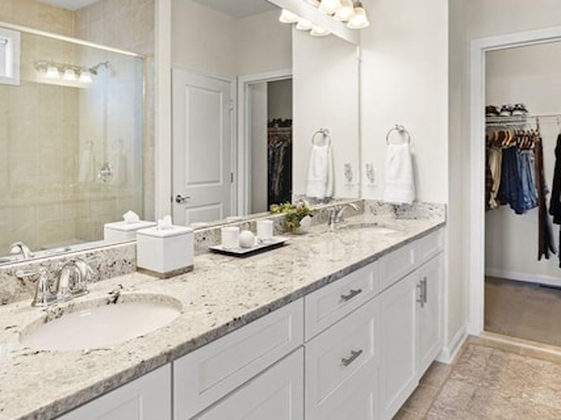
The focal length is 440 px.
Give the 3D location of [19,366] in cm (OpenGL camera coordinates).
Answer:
(-50, -30, -84)

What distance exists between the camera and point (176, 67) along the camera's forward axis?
67.5 inches

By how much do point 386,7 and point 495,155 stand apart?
7.03 feet

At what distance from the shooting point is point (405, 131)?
292 centimetres

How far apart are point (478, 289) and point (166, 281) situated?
104 inches

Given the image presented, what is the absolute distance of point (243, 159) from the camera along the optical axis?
214 centimetres

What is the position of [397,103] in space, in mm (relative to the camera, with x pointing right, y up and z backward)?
(783, 726, -2943)

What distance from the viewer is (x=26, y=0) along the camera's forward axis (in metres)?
1.20

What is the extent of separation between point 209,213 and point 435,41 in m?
1.87

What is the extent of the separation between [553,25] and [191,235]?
9.27ft

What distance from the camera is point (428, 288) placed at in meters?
2.59

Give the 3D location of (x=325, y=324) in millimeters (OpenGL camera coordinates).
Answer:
(147, -383, -1514)

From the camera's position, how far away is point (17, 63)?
119cm

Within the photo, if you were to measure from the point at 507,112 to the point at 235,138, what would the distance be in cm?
341

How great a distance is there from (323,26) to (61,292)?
2.14 metres

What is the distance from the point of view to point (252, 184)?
223 centimetres

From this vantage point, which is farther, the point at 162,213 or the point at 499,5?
the point at 499,5

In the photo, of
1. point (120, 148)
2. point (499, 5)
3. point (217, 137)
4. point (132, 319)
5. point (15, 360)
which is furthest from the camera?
point (499, 5)

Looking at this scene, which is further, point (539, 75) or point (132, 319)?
point (539, 75)

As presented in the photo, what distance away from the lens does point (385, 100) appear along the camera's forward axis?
2986mm

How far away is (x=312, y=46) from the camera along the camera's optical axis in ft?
8.50

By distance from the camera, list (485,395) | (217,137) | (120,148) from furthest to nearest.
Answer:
(485,395) > (217,137) > (120,148)

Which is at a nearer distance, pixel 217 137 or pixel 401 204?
pixel 217 137
